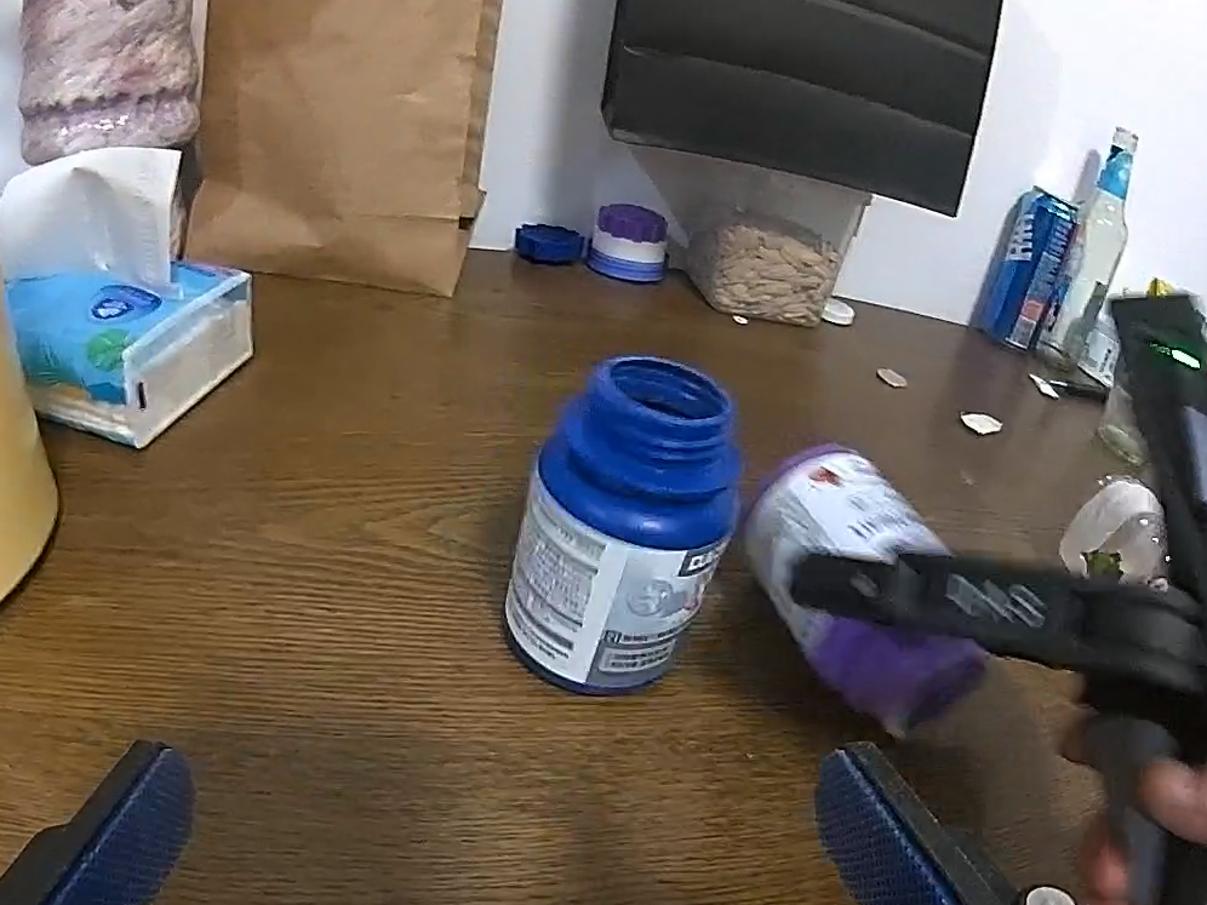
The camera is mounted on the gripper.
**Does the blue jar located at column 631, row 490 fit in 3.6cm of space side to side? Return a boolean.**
False

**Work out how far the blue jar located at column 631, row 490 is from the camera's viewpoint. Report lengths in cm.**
19.6cm.

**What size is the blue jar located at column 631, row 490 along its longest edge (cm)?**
10.7cm.

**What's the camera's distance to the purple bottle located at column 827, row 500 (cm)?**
24.4cm.

